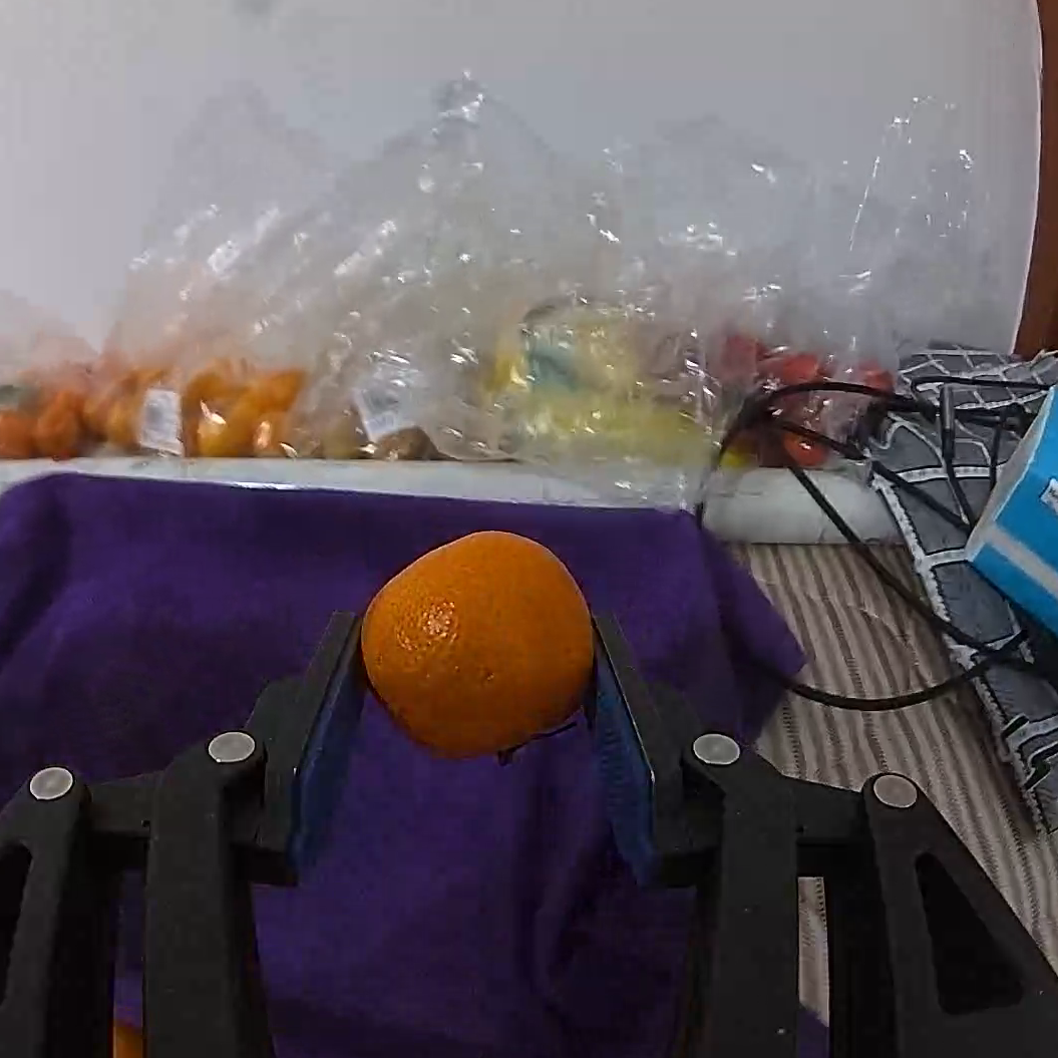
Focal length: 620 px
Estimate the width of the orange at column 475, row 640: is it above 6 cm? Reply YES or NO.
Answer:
NO.
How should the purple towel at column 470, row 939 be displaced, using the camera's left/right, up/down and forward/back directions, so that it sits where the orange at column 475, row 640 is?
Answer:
Right by 0.1 cm, then up by 9.9 cm, then back by 3.6 cm.
